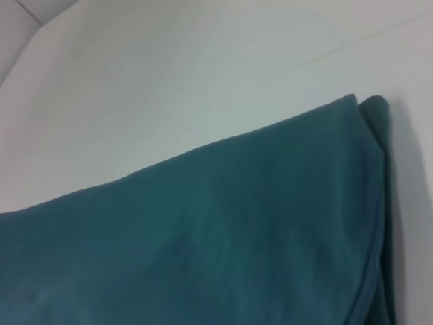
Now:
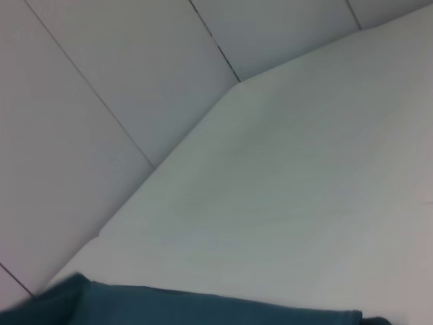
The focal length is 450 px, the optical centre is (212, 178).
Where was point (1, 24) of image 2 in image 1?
out of view
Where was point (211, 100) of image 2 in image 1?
[16, 51]
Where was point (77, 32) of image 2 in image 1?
out of view
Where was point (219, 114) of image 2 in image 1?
[27, 64]
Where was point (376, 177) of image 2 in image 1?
[160, 97]
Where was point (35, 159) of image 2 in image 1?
out of view
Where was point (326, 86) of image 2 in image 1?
[120, 18]
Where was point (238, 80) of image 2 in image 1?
[41, 25]
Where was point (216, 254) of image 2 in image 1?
[32, 205]
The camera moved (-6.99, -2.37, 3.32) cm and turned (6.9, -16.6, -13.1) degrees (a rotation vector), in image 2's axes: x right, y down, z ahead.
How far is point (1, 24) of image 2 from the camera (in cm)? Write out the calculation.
Match in image 1: out of view, so can't triangulate
Depth by eye: about 85.2 cm
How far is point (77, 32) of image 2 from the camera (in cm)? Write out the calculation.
Match in image 1: out of view, so can't triangulate
Depth by eye: about 95.1 cm
